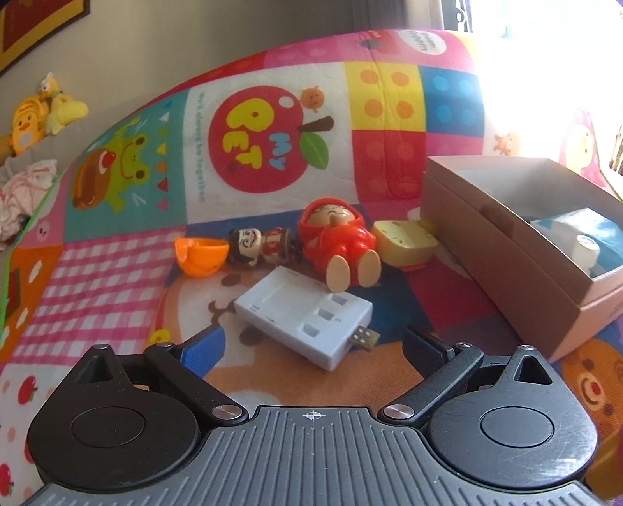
**I need the depth offset of the small black-haired figurine at pixel (264, 246) relative to the red doll at pixel (337, 238), please. (Unit: mm)**
The small black-haired figurine at pixel (264, 246) sits 46 millimetres further back.

**which one is more distant pixel (242, 452) or the white battery charger at pixel (305, 317)**
The white battery charger at pixel (305, 317) is the more distant one.

**How far from the camera would you say the yellow block toy at pixel (404, 243) is (mm)?**
About 200 millimetres.

**Out of pixel (299, 280) and pixel (133, 204), which one is the farther away?**
Pixel (133, 204) is further away.

**If I'm looking through this camera, how far away is pixel (272, 78) (mm)?**
I'd say 304 millimetres.

